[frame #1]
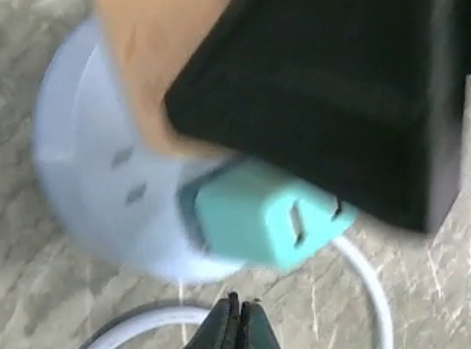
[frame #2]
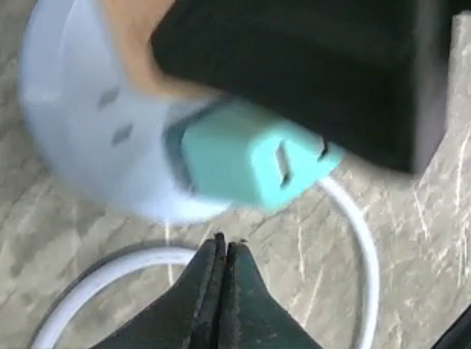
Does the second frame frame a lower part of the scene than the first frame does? yes
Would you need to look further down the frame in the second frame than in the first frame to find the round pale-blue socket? no
